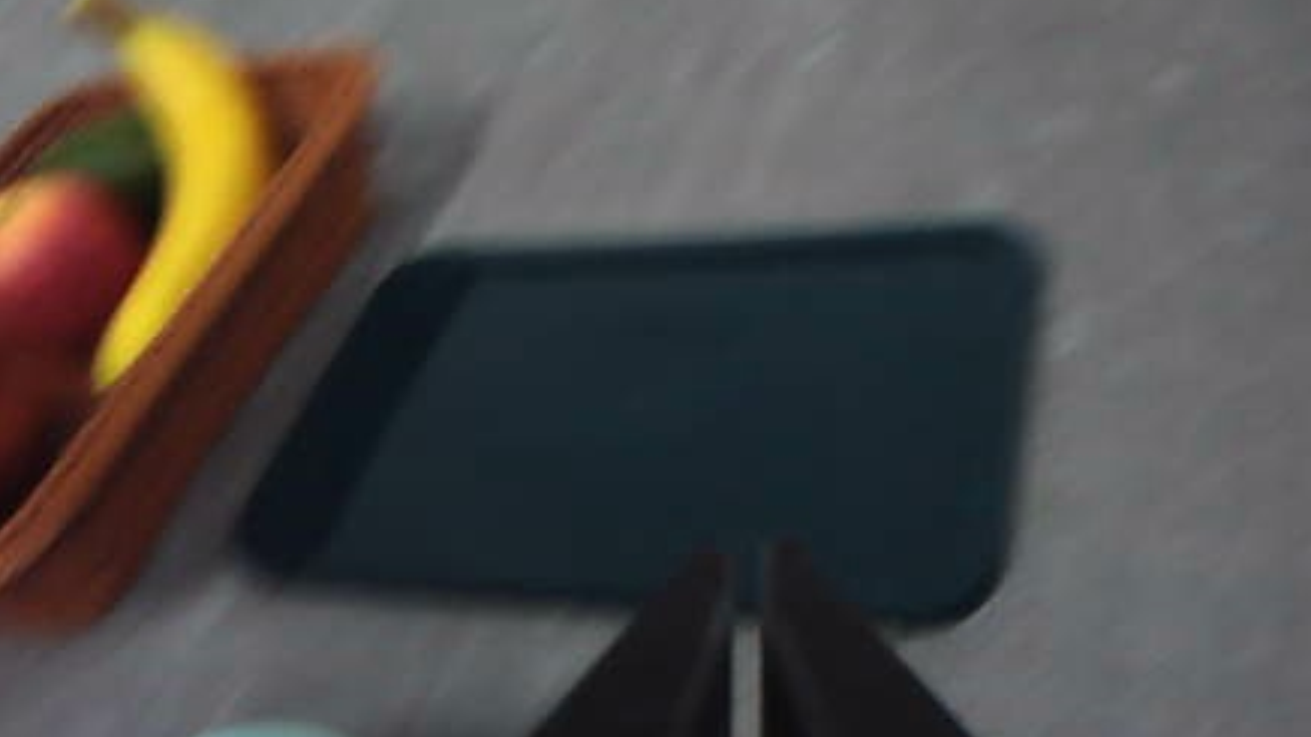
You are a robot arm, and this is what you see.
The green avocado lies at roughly 58.6 cm from the camera.
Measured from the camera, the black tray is 46.4 cm away.
